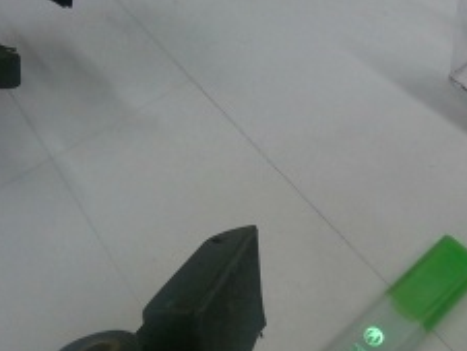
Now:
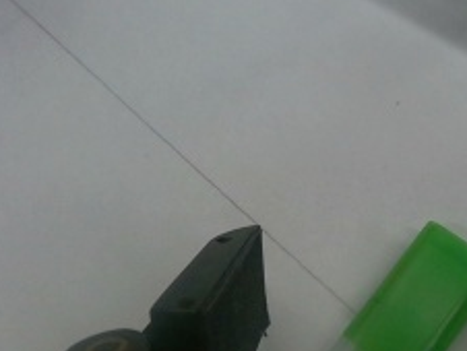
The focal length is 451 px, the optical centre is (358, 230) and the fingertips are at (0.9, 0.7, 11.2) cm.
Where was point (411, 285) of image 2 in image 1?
[431, 268]
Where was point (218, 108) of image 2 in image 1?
[314, 154]
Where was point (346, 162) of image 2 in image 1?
[394, 197]
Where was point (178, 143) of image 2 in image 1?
[286, 172]
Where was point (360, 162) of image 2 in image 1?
[403, 198]
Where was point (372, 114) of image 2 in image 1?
[414, 171]
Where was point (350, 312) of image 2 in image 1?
[387, 287]
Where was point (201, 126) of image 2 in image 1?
[302, 164]
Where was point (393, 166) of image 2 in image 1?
[424, 203]
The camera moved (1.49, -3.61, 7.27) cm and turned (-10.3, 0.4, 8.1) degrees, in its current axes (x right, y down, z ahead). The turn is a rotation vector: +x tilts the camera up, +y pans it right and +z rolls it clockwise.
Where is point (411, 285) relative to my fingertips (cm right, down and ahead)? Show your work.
Same point in image 1: (431, 268)
Lens distortion: small
Without the rotation = (431, 268) rotated by (10.3, -0.4, -8.1) degrees = (427, 176)
Parallax in y = 176 - 285 = -109 px
Pixels from centre = 176 - 230 = -54 px
Depth = (focal length * move down - pixels from centre * move ahead) / parallax = (451 * (-3.61) - (-54) * 7.27) / (-109) = (-1628.11 - (-392.58)) / (-109) = -1235.53 / (-109) = 11.3 cm
Right of the camera = (x - centre x) * depth / focal length = (411 - 358) * 11.3 / 451 = 1.3 cm
Down from the camera = (y - centre y) * depth / focal length = (285 - 230) * 11.3 / 451 = 1.4 cm
From the fingertips = (right, down, depth) - fingertips = (1.3, 1.4, 11.3) - (0.9, 0.7, 11.2) = (0.4, 0.7, 0.1) cm
Between the fingers? yes
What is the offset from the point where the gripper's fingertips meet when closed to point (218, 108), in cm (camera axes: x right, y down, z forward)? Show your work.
Same point in image 1: (314, 154)
Lens distortion: small
Without the rotation = (314, 154) rotated by (10.3, -0.4, -8.1) degrees = (292, 75)
Parallax in x = 292 - 218 = 74 px
Pixels from centre = 292 - 358 = -66 px
Depth = (focal length * move right - pixels from centre * move ahead) / parallax = (451 * 1.49 - (-66) * 7.27) / 74 = (671.99 - (-479.82)) / 74 = 1151.81 / 74 = 15.6 cm
Right of the camera = (x - centre x) * depth / focal length = (218 - 358) * 15.6 / 451 = -4.8 cm
Down from the camera = (y - centre y) * depth / focal length = (108 - 230) * 15.6 / 451 = -4.2 cm
From the fingertips = (right, down, depth) - fingertips = (-4.8, -4.2, 15.6) - (0.9, 0.7, 11.2) = (-5.7, -4.9, 4.4) cm
Between the fingers? no
